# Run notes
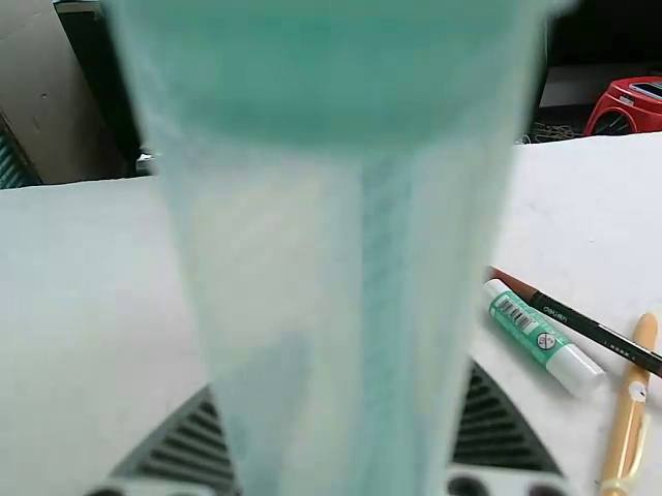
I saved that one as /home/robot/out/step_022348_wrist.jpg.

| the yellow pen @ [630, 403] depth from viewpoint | 21.8 cm |
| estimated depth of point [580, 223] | 33.1 cm |
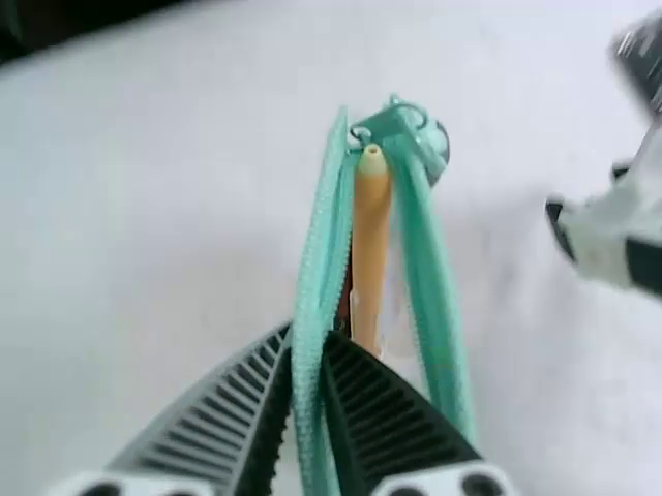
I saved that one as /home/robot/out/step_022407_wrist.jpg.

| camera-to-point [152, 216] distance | 35.5 cm |
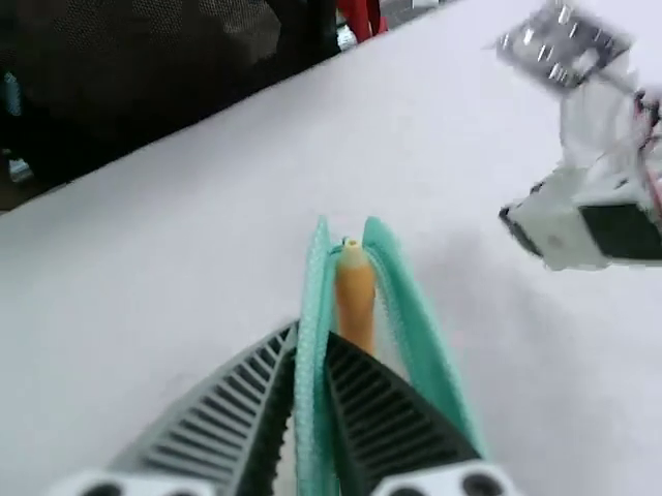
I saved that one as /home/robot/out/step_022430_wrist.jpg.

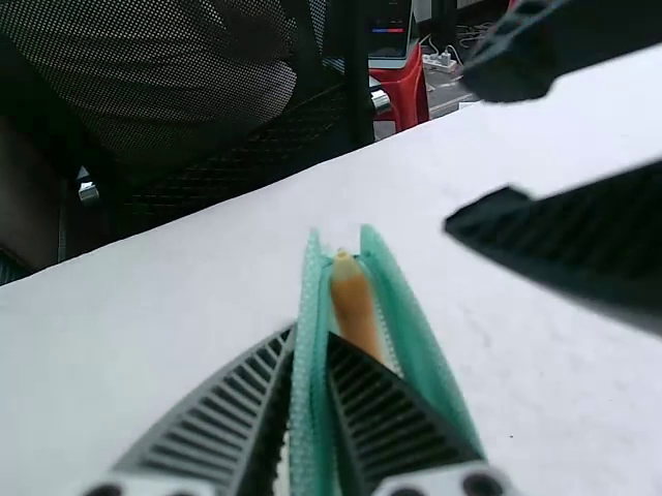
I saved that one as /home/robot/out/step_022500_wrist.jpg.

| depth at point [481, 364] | 30.9 cm |
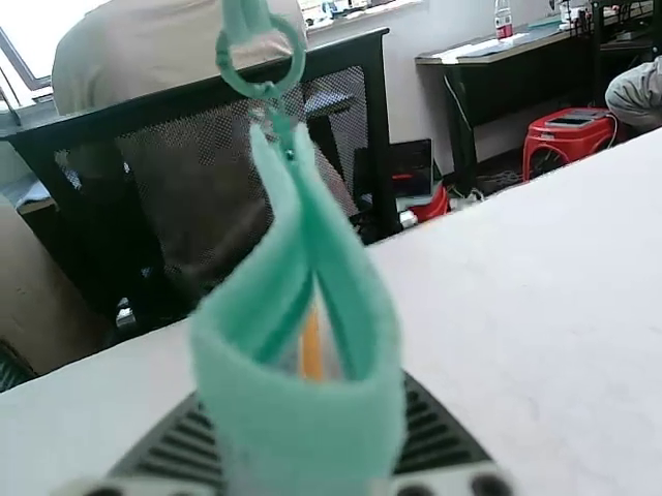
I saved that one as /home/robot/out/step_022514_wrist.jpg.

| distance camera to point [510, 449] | 22.5 cm |
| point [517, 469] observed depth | 21.8 cm |
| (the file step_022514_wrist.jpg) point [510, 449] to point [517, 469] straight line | 1.0 cm |
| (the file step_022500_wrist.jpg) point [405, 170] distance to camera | 43.4 cm |
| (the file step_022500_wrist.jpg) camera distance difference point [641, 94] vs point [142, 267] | 7.3 cm |
